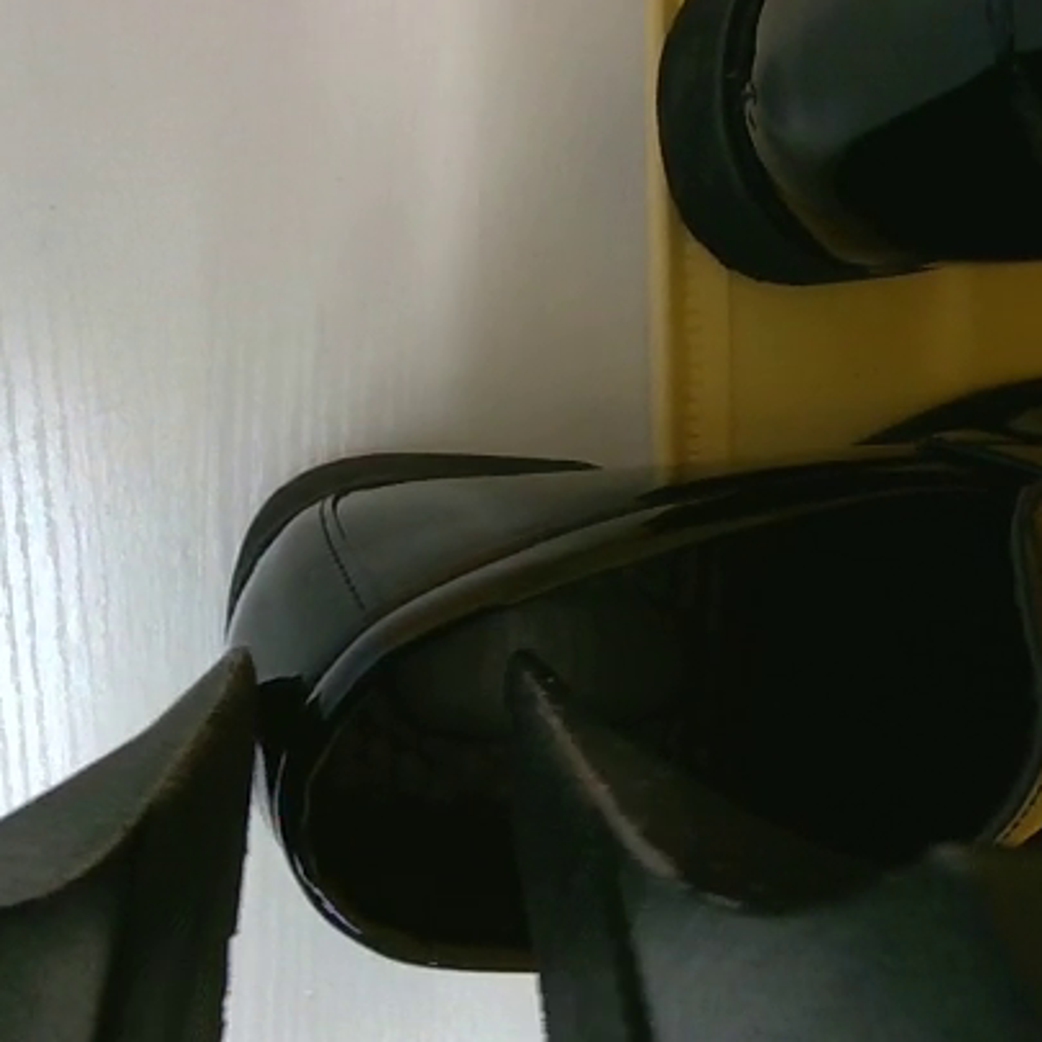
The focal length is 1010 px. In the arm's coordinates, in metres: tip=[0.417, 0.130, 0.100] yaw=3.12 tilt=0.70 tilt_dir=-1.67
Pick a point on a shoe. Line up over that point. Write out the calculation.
Shoe: pixel (901, 91)
Spot straight below the gripper: (378, 669)
Offset right in the picture ≈ 0.079 m
Offset up in the picture ≈ 0.085 m
Picture right, in the arm's axes = (cos(yaw), sin(yaw)) = (cos(3.12), sin(3.12)) = (-1.000, 0.022)
Picture up, in the arm's axes = (-sin(yaw), cos(yaw)) = (-0.022, -1.000)
Move = offset right · picture right + offset up · picture up = 0.079 · (-1.000, 0.022) + 0.085 · (-0.022, -1.000) = (-0.081, -0.083) m
Goal = tip + move = (0.417, 0.130) + (-0.081, -0.083) = (0.336, 0.047) m
Distance to move = √((-0.081)² + (-0.083)²) = 0.116 m
Already lined up (within 0.02 m)? 0.116 ≥ 0.02, so no
